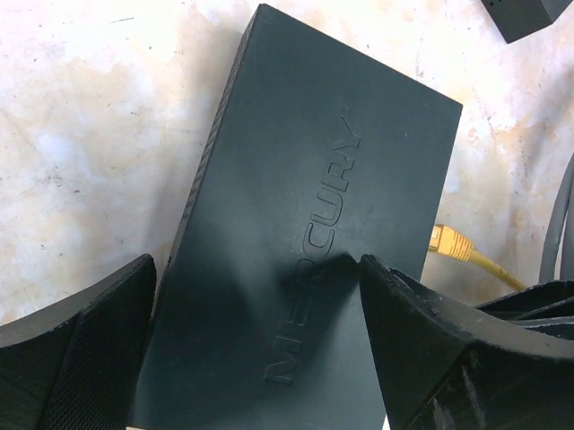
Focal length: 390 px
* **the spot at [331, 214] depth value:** 148mm
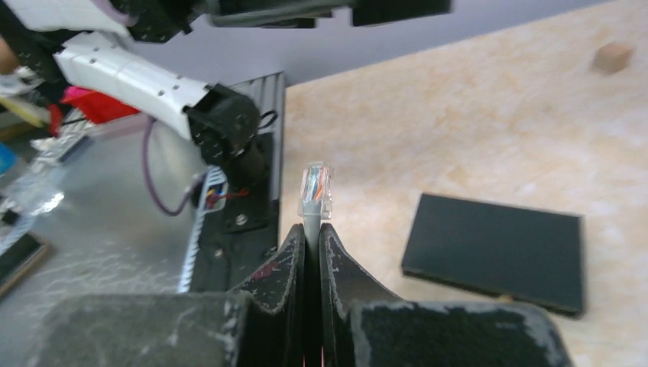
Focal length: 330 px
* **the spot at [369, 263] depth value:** 377mm
